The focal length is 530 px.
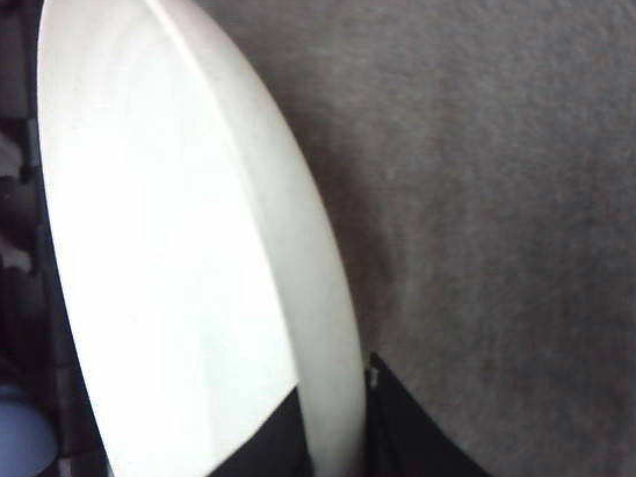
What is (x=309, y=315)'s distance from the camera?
0.259 ft

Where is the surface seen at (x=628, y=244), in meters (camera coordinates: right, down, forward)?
(0.073, 0.001, 0.121)

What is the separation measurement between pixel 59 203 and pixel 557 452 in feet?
0.70

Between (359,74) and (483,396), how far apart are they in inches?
4.14

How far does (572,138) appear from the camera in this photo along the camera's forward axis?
0.417 feet

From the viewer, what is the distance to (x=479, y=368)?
150 millimetres

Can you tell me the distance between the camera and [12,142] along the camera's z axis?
0.897ft

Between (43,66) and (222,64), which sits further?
(43,66)

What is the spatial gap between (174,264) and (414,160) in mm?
98

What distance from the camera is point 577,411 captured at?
0.13 meters

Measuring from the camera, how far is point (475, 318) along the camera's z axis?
149mm

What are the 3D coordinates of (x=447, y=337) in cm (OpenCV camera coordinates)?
(3.9, 3.0, 15.6)

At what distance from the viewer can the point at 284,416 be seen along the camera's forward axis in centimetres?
9.5

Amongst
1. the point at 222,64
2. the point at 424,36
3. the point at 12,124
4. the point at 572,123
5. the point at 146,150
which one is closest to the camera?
the point at 222,64

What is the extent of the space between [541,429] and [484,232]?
5.6 centimetres

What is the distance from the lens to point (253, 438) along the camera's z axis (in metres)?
0.09

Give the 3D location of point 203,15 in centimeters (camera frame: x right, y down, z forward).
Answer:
(-2.0, -3.8, 9.3)

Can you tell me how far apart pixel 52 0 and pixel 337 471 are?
15.2 centimetres

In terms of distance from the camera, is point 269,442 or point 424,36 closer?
point 269,442

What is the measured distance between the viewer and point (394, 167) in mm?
162

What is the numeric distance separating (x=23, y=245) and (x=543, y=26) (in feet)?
0.87

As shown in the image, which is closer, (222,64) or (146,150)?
(222,64)

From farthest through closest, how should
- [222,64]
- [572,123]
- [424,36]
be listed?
1. [424,36]
2. [572,123]
3. [222,64]
